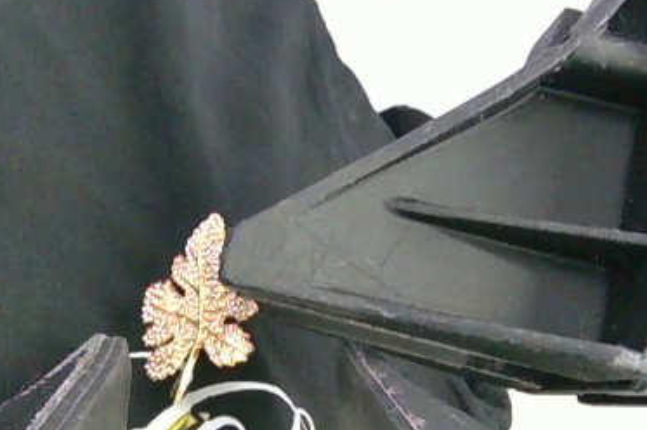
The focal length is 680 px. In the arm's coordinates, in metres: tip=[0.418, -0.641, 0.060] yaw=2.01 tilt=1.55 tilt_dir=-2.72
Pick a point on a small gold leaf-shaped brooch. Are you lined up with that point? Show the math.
Small gold leaf-shaped brooch: pixel (193, 312)
Going straight down, the gripper lands at: (231, 355)
Offset right in the image: about 0.003 m
Offset up in the image: about 0.022 m
Image right, in the arm's axes = (cos(yaw), sin(yaw)) = (cos(2.01), sin(2.01)) = (-0.425, 0.905)
Image up, in the arm's axes = (-sin(yaw), cos(yaw)) = (-0.905, -0.425)
Move = offset right * image right + offset up * image up = 0.003 * (-0.425, 0.905) + 0.022 * (-0.905, -0.425) = (-0.021, -0.007) m
New position = tip + move = (0.418, -0.641) + (-0.021, -0.007) = (0.397, -0.648) m
Length of the move = sqrt((-0.021)^2 + (-0.007)^2) = 0.022 m
Lined up (within 0.02 m)? 0.022 >= 0.02, so no
